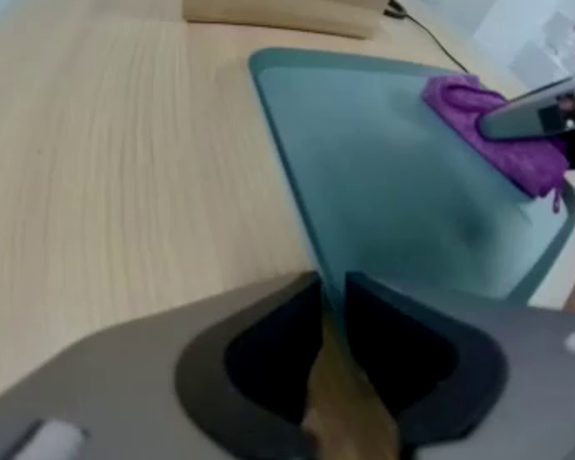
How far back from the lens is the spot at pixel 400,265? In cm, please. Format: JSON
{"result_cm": 13.6}
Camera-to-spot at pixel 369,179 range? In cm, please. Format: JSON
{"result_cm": 14.6}
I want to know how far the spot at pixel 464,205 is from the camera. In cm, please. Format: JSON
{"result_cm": 14.7}
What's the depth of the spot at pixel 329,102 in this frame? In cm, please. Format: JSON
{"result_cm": 17.2}
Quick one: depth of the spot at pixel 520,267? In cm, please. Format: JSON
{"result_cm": 14.2}
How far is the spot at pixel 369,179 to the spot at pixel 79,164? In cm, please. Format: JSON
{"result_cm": 16.0}
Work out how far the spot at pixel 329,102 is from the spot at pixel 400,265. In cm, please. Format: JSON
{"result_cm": 12.7}
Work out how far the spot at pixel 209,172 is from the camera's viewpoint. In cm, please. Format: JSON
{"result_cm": 12.5}
